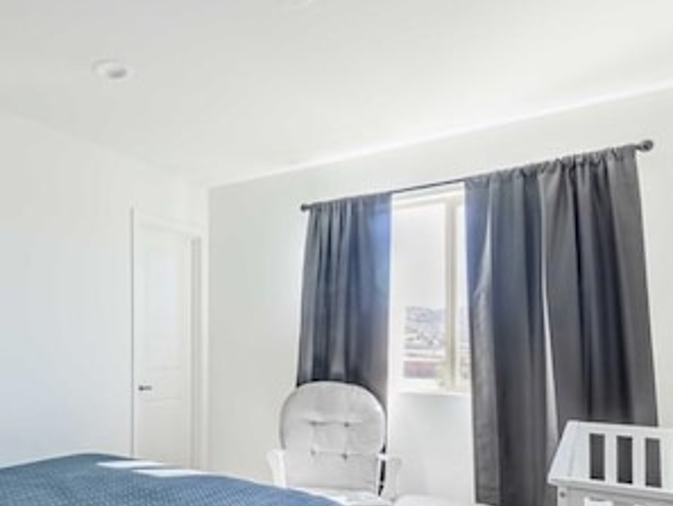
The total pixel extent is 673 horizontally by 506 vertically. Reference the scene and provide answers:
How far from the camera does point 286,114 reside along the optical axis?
136 inches

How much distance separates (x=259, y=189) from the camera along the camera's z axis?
458 centimetres

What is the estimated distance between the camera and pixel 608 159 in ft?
11.5

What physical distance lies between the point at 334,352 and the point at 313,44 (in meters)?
2.03

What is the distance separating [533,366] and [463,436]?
24.4 inches

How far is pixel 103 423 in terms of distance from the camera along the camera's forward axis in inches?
133

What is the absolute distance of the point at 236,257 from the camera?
4585 mm

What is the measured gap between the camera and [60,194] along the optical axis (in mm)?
3260

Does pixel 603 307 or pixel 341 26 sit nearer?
pixel 341 26

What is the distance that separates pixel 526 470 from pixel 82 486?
239cm

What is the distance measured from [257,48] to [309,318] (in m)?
1.96

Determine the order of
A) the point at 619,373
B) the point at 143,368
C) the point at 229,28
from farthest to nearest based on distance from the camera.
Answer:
the point at 143,368
the point at 619,373
the point at 229,28

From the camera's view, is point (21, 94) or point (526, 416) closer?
point (21, 94)

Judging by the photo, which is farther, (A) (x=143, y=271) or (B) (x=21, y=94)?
(A) (x=143, y=271)

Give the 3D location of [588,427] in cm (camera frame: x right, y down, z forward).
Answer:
(105, 79, 284)

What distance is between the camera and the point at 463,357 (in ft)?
12.7

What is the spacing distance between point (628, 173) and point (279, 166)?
2.09m

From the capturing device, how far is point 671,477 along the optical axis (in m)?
3.14

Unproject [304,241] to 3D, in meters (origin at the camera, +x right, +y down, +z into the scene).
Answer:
(-0.27, -0.06, 4.31)

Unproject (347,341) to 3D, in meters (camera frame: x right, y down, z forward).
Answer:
(0.04, 0.61, 3.99)

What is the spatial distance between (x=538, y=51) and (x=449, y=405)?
1.97 metres

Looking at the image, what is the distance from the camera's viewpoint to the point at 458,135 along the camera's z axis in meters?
3.97

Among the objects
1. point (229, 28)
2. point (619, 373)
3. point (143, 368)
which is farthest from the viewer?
point (143, 368)
